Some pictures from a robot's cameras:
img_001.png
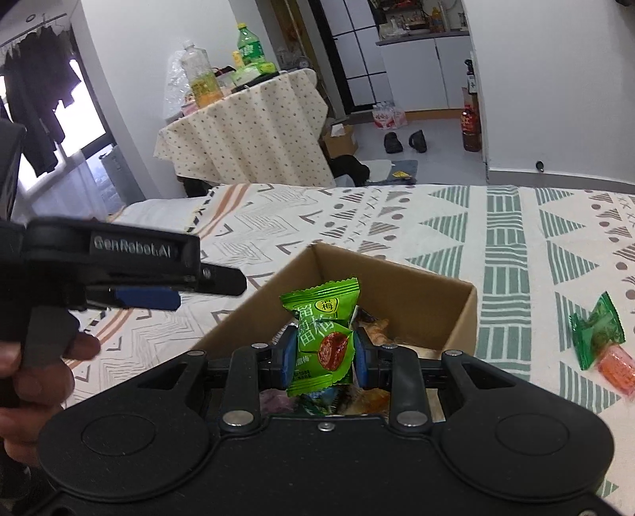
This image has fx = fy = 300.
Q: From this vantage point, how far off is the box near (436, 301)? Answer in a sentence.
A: In this image, the depth of the box near (436, 301) is roughly 8.1 in.
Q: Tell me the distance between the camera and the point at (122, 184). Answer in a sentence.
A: The depth of the point at (122, 184) is 73.4 in.
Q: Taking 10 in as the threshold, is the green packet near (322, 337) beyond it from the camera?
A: no
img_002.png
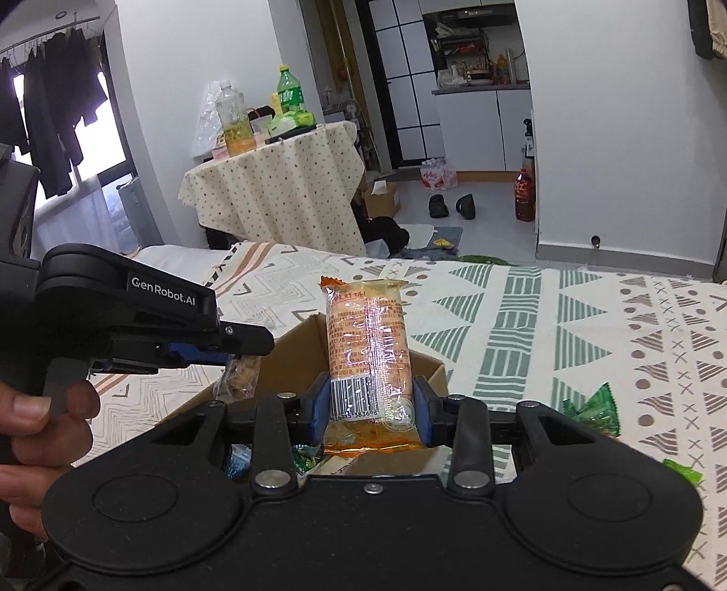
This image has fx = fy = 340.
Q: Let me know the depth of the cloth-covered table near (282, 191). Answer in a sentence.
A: The z-distance from the camera to the cloth-covered table near (282, 191) is 33.9 in.
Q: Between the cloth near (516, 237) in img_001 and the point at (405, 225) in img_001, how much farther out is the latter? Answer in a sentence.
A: The depth of the point at (405, 225) in img_001 exceeds that of the cloth near (516, 237) in img_001 by 3.8 in.
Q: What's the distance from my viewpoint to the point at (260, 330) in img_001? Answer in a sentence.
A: The point at (260, 330) in img_001 appears at a camera distance of 9.5 in.
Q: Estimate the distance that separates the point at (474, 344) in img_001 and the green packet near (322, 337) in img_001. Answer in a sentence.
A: The real-world distance between the point at (474, 344) in img_001 and the green packet near (322, 337) in img_001 is approximately 5.4 in.
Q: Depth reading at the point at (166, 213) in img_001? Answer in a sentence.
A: The camera depth at the point at (166, 213) in img_001 is 32.6 in.
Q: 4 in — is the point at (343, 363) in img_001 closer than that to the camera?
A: no
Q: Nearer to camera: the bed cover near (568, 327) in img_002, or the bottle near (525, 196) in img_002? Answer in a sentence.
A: In the comparison between the bed cover near (568, 327) in img_002 and the bottle near (525, 196) in img_002, the closer to the camera is the bed cover.
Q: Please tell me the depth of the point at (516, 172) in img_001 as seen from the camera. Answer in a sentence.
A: Along the camera's viewing axis, the point at (516, 172) in img_001 is 45.3 in out.
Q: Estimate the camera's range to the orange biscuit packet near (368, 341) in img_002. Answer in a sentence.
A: The orange biscuit packet near (368, 341) in img_002 sits 5.5 in from the camera.
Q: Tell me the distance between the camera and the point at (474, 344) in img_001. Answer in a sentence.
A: The estimated depth of the point at (474, 344) in img_001 from the camera is 7.8 in.
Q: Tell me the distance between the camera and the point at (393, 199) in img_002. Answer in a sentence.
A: Looking through the camera, the point at (393, 199) in img_002 is about 82.9 in away.
